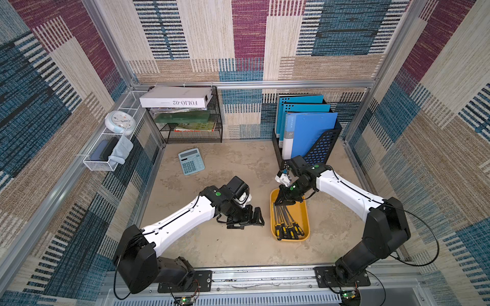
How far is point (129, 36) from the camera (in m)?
0.793
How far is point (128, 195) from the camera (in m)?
0.918
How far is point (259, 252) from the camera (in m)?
0.817
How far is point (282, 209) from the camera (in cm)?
93.2
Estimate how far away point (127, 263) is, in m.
0.433
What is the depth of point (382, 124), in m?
0.944
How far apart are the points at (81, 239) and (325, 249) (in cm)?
92.5
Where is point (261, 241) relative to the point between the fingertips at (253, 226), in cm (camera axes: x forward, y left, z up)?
8.3, -4.1, -9.5
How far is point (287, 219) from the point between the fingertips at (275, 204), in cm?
13.9
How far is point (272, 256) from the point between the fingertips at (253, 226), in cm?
17.5
